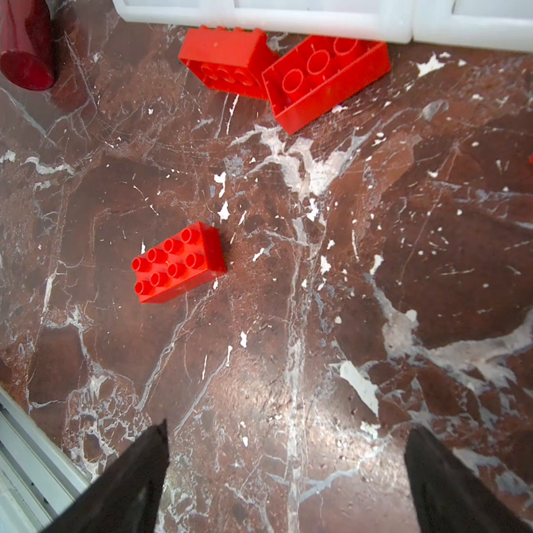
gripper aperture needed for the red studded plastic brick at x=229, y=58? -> Side to side, the width of the red studded plastic brick at x=229, y=58 is about 41 millimetres.
